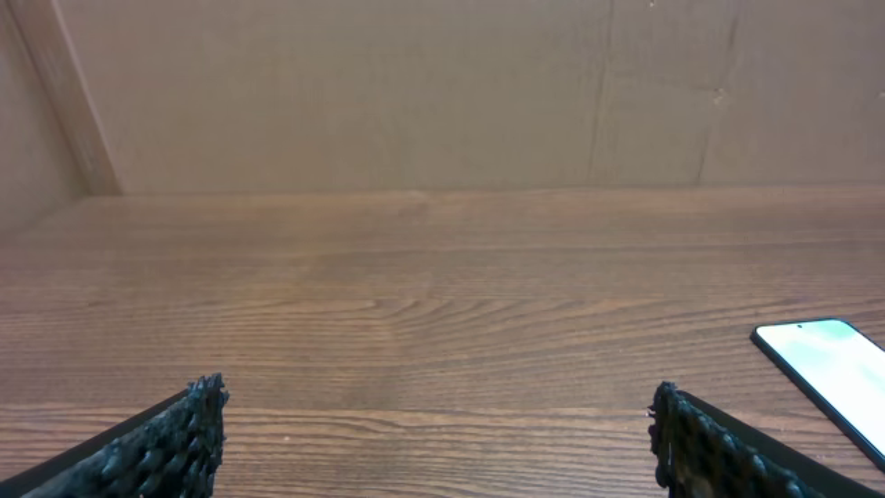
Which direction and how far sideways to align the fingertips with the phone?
27.3 cm right
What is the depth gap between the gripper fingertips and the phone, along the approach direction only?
approx. 18.0 cm
